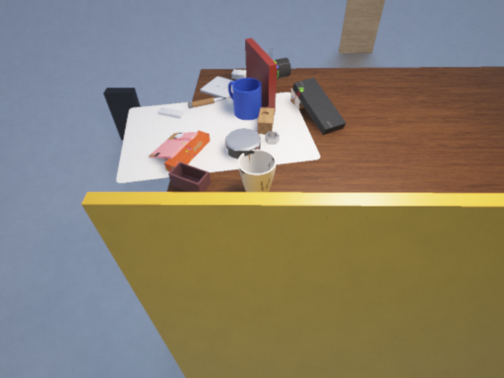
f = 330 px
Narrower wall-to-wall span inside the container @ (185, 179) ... 4 centimeters
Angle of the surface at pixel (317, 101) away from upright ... 73°
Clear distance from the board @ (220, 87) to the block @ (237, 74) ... 2 centimeters
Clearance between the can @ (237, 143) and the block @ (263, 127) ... 3 centimeters
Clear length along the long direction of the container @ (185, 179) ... 7 centimeters
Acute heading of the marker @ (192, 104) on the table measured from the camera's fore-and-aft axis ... 71°
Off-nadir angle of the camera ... 44°
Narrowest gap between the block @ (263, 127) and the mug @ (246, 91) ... 1 centimeter
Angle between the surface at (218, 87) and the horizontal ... 0°
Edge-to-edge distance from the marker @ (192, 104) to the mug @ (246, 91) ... 3 centimeters
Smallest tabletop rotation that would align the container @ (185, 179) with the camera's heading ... 62°
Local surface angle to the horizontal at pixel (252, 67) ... 90°
